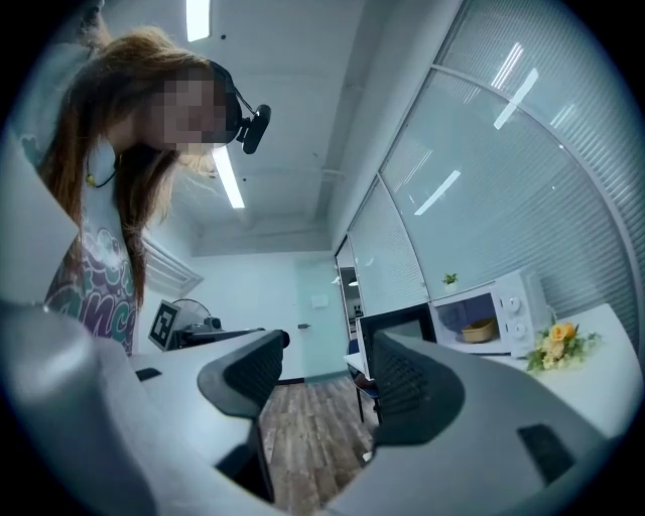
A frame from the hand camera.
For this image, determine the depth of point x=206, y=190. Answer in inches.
86.1in.
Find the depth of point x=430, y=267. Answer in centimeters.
90.3cm.
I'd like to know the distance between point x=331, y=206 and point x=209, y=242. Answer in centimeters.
276.4cm.
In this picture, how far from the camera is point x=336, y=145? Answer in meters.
2.067m.
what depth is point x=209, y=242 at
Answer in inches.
112.1in.
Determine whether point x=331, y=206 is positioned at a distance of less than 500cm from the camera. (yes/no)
Yes.
